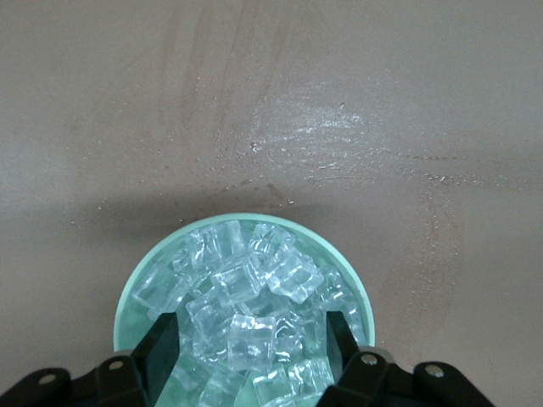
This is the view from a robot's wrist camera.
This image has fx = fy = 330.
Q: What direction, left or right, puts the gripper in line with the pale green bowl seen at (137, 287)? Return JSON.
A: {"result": "left"}
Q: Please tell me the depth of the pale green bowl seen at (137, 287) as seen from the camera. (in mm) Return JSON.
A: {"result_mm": 167}
